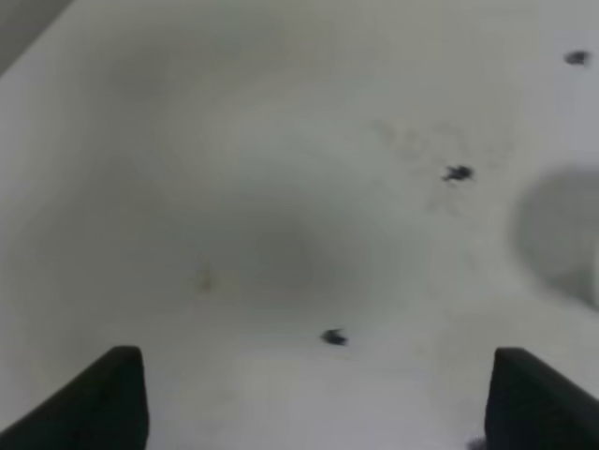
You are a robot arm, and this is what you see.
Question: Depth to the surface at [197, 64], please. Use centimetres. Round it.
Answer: 27 centimetres

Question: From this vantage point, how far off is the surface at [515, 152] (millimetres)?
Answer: 249 millimetres

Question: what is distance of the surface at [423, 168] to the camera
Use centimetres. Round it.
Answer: 25 centimetres

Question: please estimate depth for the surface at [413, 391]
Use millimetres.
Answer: 229 millimetres

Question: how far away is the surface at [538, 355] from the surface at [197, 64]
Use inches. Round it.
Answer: 8 inches

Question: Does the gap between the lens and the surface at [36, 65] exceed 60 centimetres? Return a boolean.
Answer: false

